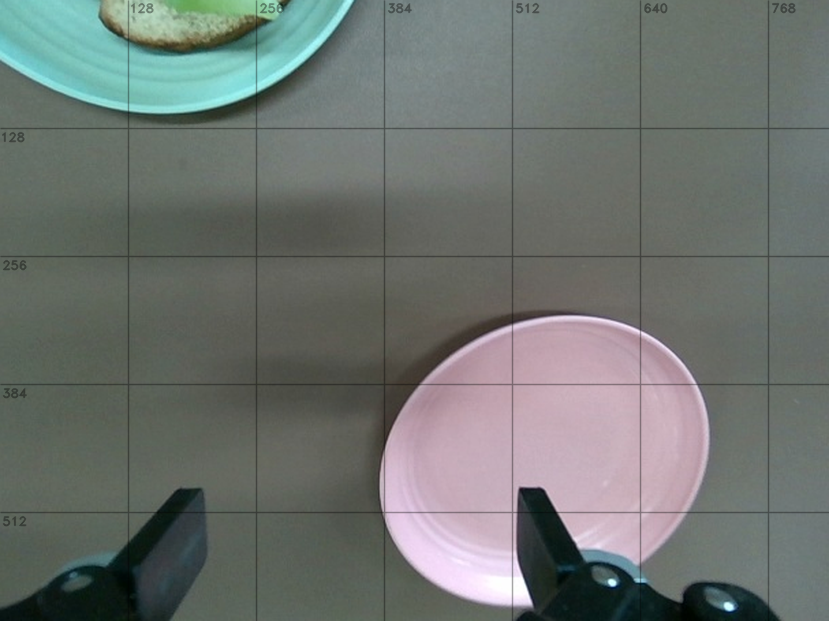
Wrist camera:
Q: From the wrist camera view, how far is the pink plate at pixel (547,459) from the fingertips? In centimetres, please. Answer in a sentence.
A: Right now, the pink plate at pixel (547,459) is 20.2cm from the gripper tips.
